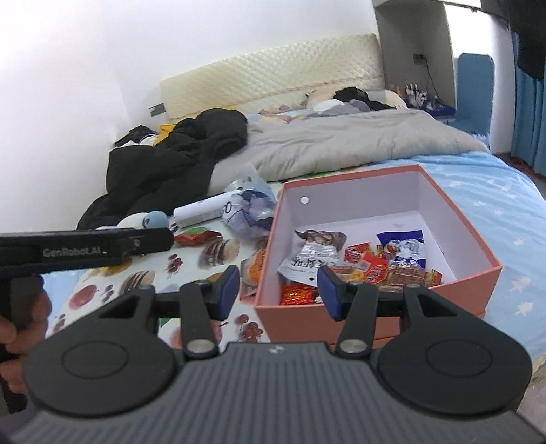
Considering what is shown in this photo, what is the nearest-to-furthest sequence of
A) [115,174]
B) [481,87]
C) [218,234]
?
[218,234]
[115,174]
[481,87]

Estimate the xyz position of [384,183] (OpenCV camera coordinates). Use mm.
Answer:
(240, -82, 522)

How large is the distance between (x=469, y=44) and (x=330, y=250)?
191.8 cm

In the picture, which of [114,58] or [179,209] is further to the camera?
[114,58]

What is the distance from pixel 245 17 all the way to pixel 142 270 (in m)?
2.010

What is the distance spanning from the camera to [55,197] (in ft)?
3.996

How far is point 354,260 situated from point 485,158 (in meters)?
0.643

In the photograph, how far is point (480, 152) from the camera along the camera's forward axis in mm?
656

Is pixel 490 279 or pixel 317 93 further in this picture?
pixel 317 93

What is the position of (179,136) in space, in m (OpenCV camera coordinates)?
(-0.376, -0.336, 0.951)

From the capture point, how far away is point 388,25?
144.7 centimetres

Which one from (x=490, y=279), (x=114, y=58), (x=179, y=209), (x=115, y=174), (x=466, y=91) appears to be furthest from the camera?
(x=114, y=58)

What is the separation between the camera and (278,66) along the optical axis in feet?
5.665

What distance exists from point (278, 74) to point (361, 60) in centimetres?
65.9

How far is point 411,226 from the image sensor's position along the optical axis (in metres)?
0.504

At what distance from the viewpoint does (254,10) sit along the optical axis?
155.8 centimetres

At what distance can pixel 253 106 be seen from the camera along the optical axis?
6.192 feet

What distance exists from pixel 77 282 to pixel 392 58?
233.9 cm

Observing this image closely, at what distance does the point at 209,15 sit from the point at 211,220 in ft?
6.275

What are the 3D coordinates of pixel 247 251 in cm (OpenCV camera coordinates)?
(-5.8, 6.6, 57.6)

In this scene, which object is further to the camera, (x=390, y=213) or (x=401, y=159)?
(x=401, y=159)

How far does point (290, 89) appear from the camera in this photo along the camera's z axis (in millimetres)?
1809

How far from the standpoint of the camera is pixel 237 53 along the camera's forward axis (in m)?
1.759
